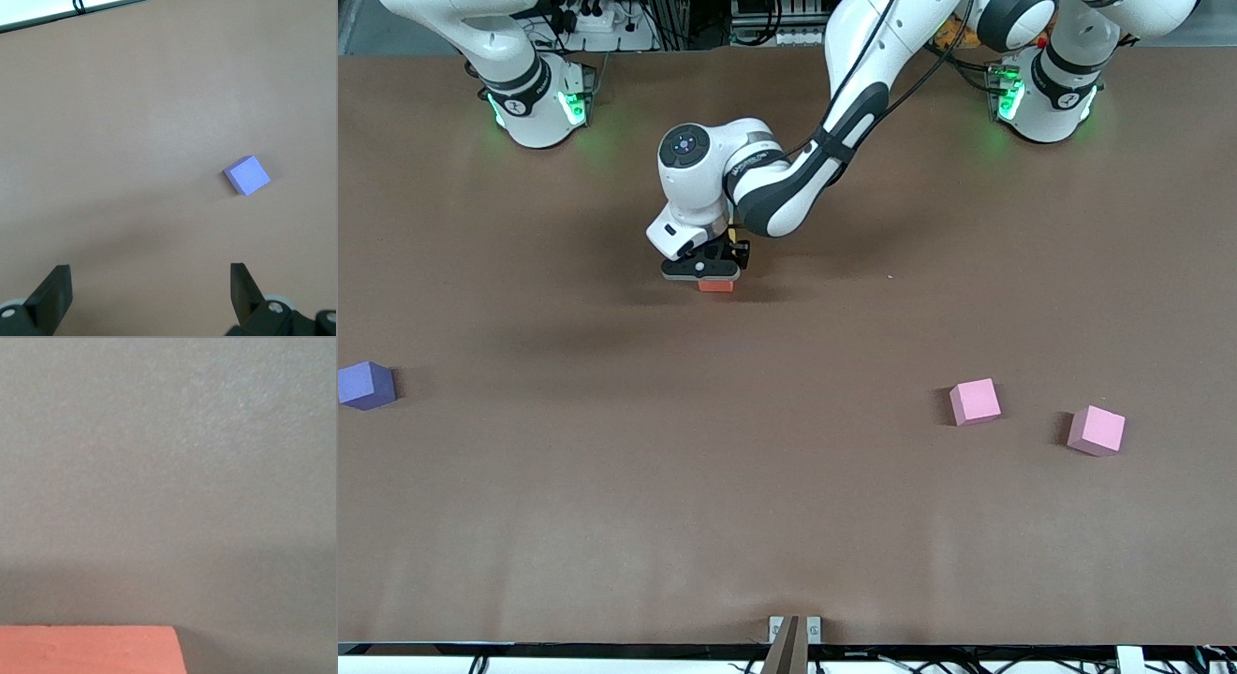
In this image, the depth of point (66, 420) is roughly 164 mm.
Seen from the camera, point (319, 642) lies at a depth of 176 mm.
Along the camera's viewing axis, point (275, 361) is 172 mm out.
Judging by eye, point (288, 446) is 173 mm from the camera.
The depth of point (277, 569) is 173 mm.
